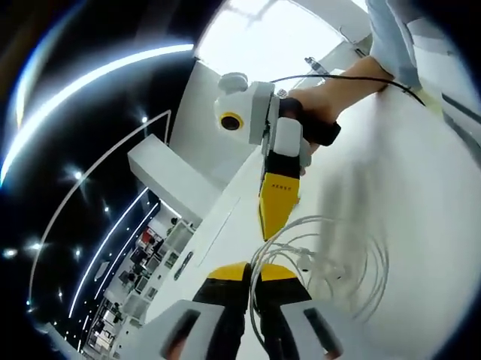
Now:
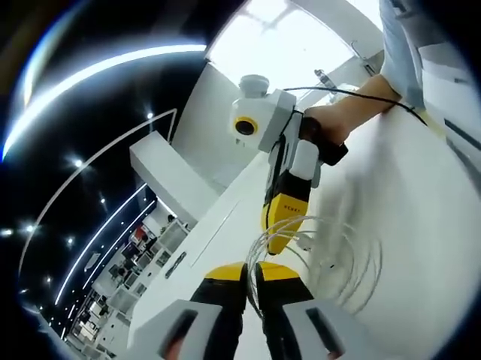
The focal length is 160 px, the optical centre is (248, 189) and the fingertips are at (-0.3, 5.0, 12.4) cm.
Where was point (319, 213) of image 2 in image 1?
[323, 211]
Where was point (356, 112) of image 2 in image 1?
[345, 92]
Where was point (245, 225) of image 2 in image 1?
[247, 220]
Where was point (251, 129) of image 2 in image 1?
[236, 123]
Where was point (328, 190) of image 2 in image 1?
[329, 184]
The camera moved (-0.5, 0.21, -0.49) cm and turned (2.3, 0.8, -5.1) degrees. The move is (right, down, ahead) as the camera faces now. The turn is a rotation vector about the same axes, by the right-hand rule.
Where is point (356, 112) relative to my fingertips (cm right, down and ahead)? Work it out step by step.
Match in image 1: (345, 92)
Lens distortion: too large to triangulate
Depth ≈ 15.5 cm
Right of the camera ≈ 14.2 cm
Down from the camera ≈ -10.2 cm
From the fingertips = (right, down, depth) - fingertips = (14.2, -10.2, 15.5) - (-0.3, 5.0, 12.4) = (14.5, -15.2, 3.1) cm
Would the fingertips close on that exact spot? no
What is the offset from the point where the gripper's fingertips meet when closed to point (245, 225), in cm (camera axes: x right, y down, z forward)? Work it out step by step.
Match in image 1: (247, 220)
Lens distortion: small
Corrected for the turn = (247, 220) rotated by (-2.3, -0.8, 5.1) degrees = (242, 226)
Parallax in x = 242 - 245 = -3 px, too small to triangulate
Depth ≈ 37.9 cm
Right of the camera ≈ -0.7 cm
Down from the camera ≈ 8.7 cm
From the fingertips = (right, down, depth) - fingertips = (-0.7, 8.7, 37.9) - (-0.3, 5.0, 12.4) = (-0.4, 3.7, 25.5) cm
Would the fingertips close on that exact spot? no
